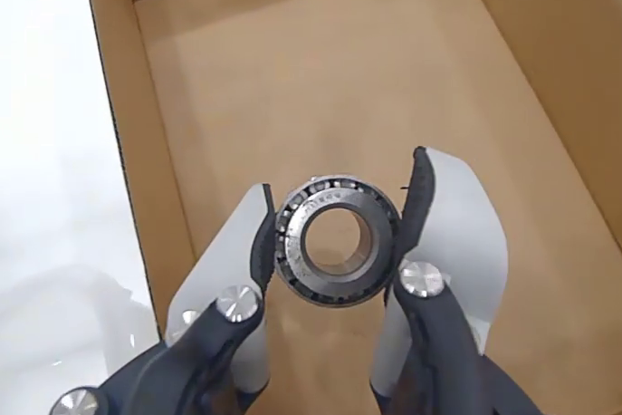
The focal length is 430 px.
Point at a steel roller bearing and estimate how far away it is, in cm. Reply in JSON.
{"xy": [363, 275], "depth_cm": 11.7}
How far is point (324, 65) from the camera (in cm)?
24.2
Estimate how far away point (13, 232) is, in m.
0.231
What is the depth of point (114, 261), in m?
0.222
